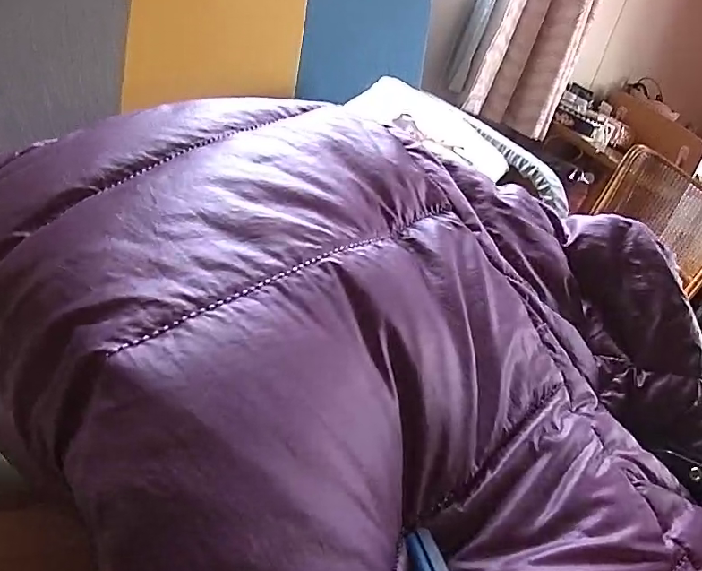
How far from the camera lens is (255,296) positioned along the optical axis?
4.35 inches

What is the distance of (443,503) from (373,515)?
26 mm

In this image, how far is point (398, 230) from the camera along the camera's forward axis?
15.7 cm

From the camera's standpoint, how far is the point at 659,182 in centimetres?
151.9

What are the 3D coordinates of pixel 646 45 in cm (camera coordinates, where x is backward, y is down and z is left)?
(-207.5, -116.1, -133.7)

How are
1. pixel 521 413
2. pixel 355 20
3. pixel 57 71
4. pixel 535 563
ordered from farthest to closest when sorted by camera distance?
1. pixel 355 20
2. pixel 57 71
3. pixel 521 413
4. pixel 535 563

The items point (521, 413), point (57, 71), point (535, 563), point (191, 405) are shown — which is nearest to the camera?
point (191, 405)

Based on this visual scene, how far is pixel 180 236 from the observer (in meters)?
0.112

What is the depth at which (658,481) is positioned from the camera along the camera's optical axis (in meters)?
0.153

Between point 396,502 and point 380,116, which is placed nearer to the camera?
point 396,502

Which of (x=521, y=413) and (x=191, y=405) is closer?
(x=191, y=405)

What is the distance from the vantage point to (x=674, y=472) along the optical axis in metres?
0.184

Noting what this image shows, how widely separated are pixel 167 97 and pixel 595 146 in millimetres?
1434

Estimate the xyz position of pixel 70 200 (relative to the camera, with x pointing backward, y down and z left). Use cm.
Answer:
(-11.5, -2.2, 6.3)

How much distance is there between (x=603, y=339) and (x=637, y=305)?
0.021 metres

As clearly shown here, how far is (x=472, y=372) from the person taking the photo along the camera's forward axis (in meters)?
0.141

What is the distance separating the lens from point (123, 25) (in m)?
0.897

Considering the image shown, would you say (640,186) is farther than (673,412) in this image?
Yes

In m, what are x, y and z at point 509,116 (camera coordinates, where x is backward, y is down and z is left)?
(-1.730, -0.578, -0.529)

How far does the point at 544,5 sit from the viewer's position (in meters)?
1.515

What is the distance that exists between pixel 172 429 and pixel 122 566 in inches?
1.00

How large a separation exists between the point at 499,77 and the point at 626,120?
32.62 inches

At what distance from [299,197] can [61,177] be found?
59mm
